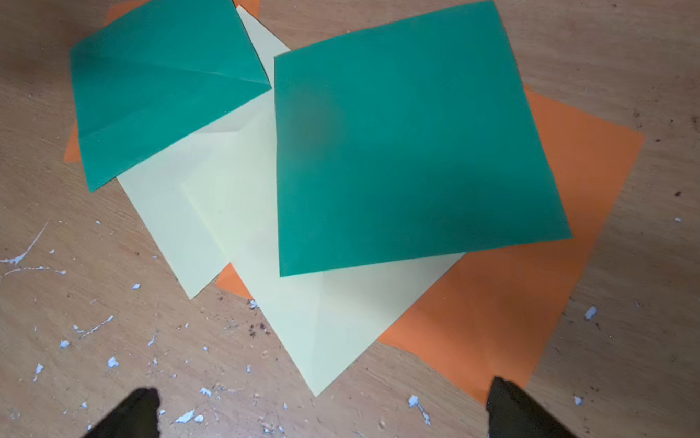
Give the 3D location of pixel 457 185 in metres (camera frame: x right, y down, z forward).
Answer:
(0.072, -0.022, 0.250)

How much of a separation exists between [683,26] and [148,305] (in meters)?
0.425

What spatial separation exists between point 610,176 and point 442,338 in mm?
143

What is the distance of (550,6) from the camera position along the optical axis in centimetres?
28.2

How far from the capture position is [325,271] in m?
0.245

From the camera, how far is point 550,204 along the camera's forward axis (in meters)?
0.238

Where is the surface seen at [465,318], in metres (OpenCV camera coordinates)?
(0.069, 0.056, 0.226)

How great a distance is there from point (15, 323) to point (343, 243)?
0.282 meters

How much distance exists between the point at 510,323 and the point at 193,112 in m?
0.292

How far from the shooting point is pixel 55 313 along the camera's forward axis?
0.266 m

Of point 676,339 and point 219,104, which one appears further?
point 219,104

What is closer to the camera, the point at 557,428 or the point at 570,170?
the point at 557,428

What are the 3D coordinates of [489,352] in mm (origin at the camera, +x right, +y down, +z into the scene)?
(80, 73, 219)

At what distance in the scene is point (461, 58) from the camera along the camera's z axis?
0.917ft

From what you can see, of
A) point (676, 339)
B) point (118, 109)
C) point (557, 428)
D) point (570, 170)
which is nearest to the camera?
point (557, 428)

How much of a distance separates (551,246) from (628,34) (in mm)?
159

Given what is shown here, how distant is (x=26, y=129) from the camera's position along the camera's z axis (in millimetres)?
333

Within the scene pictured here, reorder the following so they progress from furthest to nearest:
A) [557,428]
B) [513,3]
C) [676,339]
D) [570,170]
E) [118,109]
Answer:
1. [118,109]
2. [513,3]
3. [570,170]
4. [676,339]
5. [557,428]

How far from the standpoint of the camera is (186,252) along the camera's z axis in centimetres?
26.5

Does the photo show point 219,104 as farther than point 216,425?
Yes

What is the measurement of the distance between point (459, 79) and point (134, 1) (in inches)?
14.34

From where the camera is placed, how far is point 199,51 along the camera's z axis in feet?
1.070

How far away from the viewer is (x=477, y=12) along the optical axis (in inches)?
11.43
